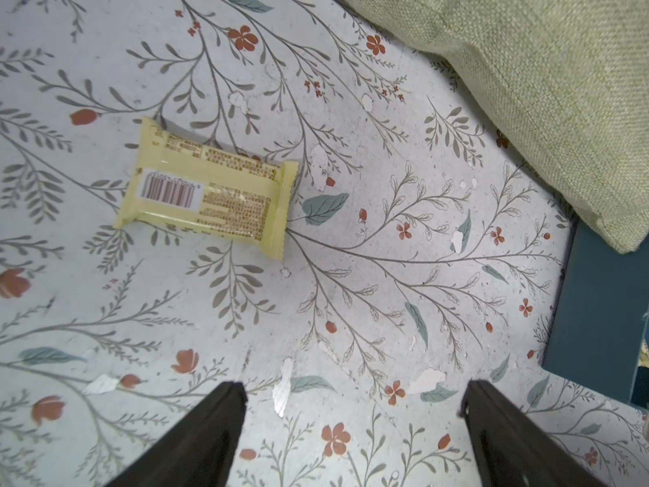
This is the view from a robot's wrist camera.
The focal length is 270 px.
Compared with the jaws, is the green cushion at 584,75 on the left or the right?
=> right
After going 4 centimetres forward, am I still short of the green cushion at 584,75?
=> yes
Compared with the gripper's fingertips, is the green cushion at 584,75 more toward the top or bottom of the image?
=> top
